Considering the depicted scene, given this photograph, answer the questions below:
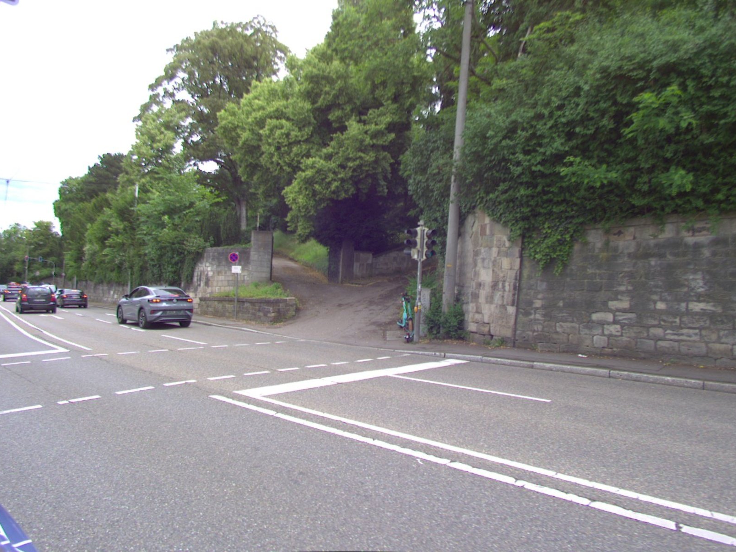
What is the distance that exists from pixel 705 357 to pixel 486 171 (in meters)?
6.13

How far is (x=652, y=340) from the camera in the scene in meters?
9.68

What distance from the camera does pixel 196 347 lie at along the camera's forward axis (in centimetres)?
1158

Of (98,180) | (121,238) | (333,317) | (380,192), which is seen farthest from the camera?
(98,180)

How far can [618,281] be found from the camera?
33.5ft

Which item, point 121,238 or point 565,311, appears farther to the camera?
point 121,238

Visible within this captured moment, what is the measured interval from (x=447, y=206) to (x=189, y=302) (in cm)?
978

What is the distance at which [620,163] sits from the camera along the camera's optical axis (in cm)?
996

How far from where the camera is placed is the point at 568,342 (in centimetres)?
1076

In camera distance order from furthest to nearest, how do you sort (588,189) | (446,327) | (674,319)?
(446,327)
(588,189)
(674,319)

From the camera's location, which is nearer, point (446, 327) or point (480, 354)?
point (480, 354)

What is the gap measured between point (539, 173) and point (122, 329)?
596 inches

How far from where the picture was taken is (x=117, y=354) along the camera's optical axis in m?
9.92

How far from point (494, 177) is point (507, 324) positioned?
3.59 metres

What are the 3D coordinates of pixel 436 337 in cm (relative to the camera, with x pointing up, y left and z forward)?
(-174, -197, 1349)

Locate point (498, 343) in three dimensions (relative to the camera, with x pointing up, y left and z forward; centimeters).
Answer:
(-165, -329, 1177)

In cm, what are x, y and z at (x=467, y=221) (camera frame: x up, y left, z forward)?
(153, -286, 1338)

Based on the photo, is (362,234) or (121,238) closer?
(362,234)

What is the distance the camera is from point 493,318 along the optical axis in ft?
39.3

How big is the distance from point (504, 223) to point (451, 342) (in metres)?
3.49

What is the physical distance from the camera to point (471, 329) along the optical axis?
12.7 m

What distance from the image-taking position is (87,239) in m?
46.1

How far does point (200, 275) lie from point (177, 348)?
43.8 ft
